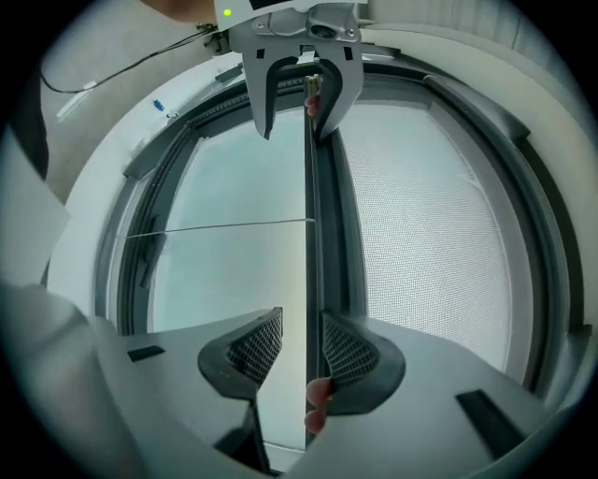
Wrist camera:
For the log: distance between the spot at pixel (x=225, y=197) and the spot at pixel (x=292, y=115)?
(1) 0.147 metres (2) 0.588 metres (3) 0.294 metres (4) 1.176 metres
(3) 0.294 metres
The spot at pixel (x=374, y=162) is how far from the spot at pixel (x=269, y=179)?
(1) 0.418 metres (2) 0.196 metres (3) 0.092 metres
(2) 0.196 metres
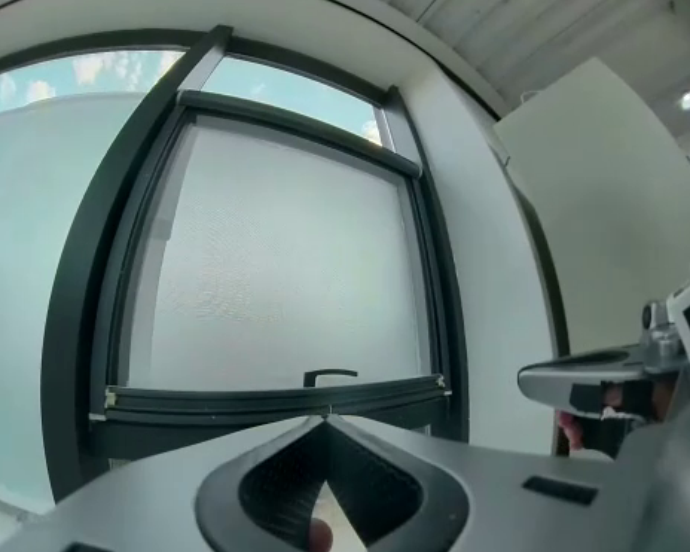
For the log: distance between the spot at pixel (x=439, y=375) and the spot at pixel (x=130, y=447)?
(1) 1.134 metres (2) 0.496 metres (3) 1.716 metres (4) 0.750 metres
(4) 0.750 metres
The spot at pixel (x=429, y=426) is how far from the spot at pixel (x=344, y=371)?
(1) 0.164 metres (2) 0.254 metres (3) 0.395 metres (4) 0.106 metres
(3) 0.395 metres
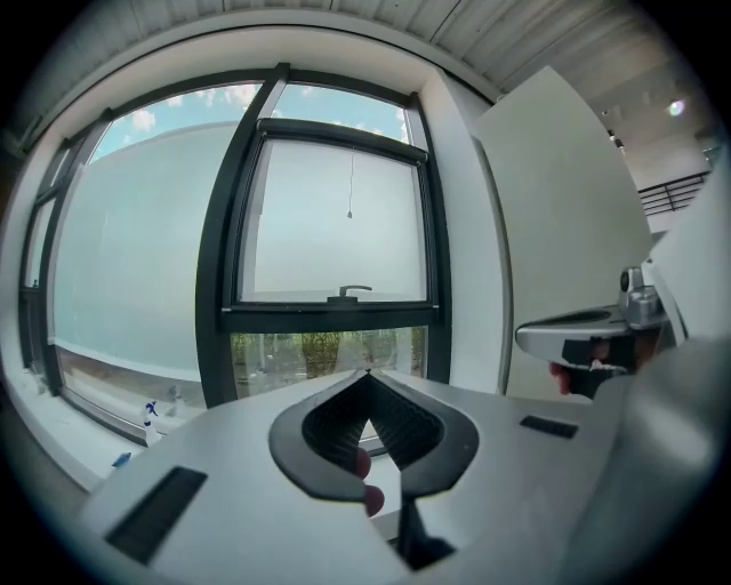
For the log: distance between the spot at pixel (x=464, y=322) and the spot at pixel (x=382, y=251)?
(1) 0.837 metres (2) 0.265 metres (3) 1.486 metres (4) 0.471 metres
(4) 0.471 metres
The spot at pixel (x=232, y=349) is how far from the spot at pixel (x=260, y=253)?
(1) 0.390 metres (2) 0.215 metres
(1) 0.390 metres
